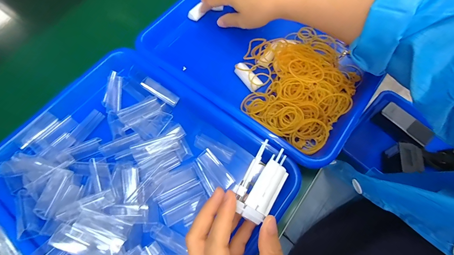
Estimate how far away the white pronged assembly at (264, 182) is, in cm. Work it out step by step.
Endpoints: (282, 148), (242, 217)
Real size ≈ 7.1 cm
Apparent size = sqrt((282 - 242)^2 + (217 - 148)^2) = 80 px
Focal length ≈ 230 px
Distance = focal length * real size / apparent size = 230 * 7.1 / 80 = 20.4 cm
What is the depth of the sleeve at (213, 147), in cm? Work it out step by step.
Endpoints: (195, 138), (232, 158)
Real size ≈ 5.5 cm
Apparent size = sqrt((232 - 195)^2 + (158 - 138)^2) = 42 px
Distance = focal length * real size / apparent size = 230 * 5.5 / 42 = 30.1 cm
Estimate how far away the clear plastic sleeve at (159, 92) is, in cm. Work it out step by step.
Endpoints: (143, 80), (177, 103)
Real size ≈ 5.8 cm
Apparent size = sqrt((177 - 143)^2 + (103 - 80)^2) = 41 px
Distance = focal length * real size / apparent size = 230 * 5.8 / 41 = 32.5 cm
